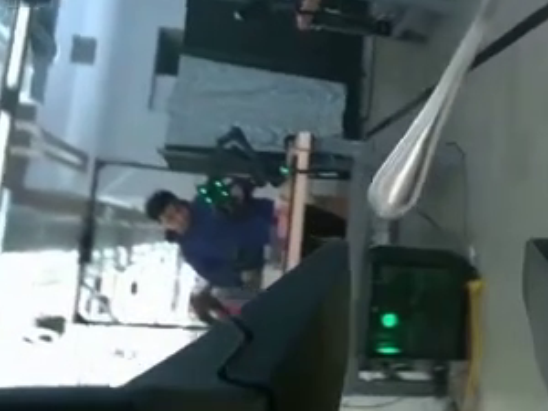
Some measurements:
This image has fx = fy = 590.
Need the camera-distance difference: the surface at (x=115, y=108) minus the surface at (x=428, y=346). In m, please. Format: JSON
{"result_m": 1.17}
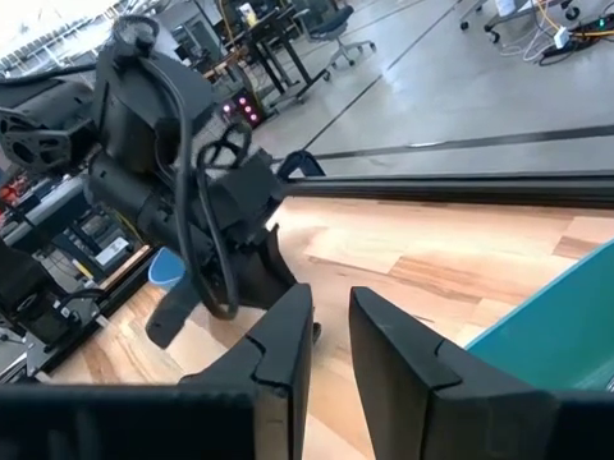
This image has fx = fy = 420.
Need the camera-distance difference: the surface at (x=79, y=293) minus the surface at (x=601, y=268). In m, please. Format: JSON
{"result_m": 0.45}
